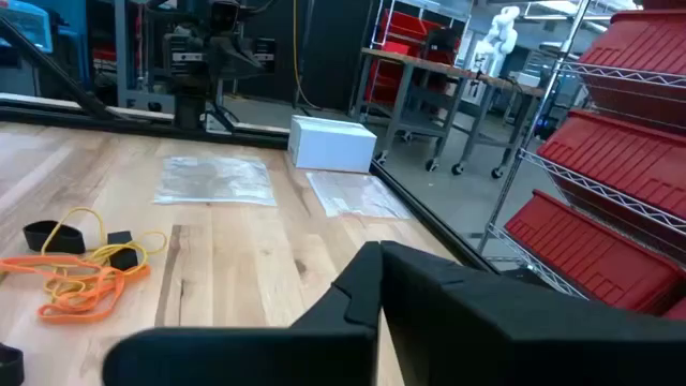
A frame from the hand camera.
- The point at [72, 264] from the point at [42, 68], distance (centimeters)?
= 43.9
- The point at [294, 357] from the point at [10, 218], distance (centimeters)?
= 46.6
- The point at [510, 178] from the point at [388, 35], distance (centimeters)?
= 310.0
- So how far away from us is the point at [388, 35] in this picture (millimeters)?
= 3964
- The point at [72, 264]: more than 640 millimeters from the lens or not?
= No.
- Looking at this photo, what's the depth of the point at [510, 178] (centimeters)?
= 141.7
